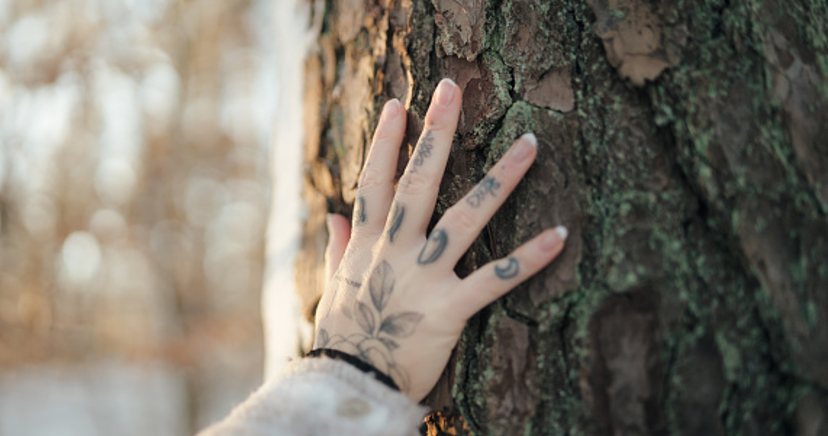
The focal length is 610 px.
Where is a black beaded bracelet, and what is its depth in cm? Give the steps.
Position in the image: (354, 364)
Endpoints: (313, 349), (399, 387)
Apparent span = sqrt((399 - 313)^2 + (387 - 349)^2) = 94 px
Actual span: about 5.7 cm
Distance from the camera = focal length * actual span / apparent span = 610 * 5.7 / 94 = 37.0 cm
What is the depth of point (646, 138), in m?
0.341
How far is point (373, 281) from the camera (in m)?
0.378
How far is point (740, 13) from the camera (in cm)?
34.3
